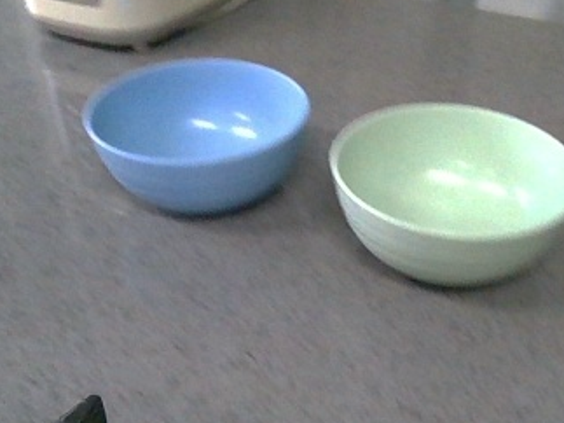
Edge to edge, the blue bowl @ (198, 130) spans 12 centimetres.
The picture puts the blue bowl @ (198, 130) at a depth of 48 centimetres.
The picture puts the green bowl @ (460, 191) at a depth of 44 centimetres.
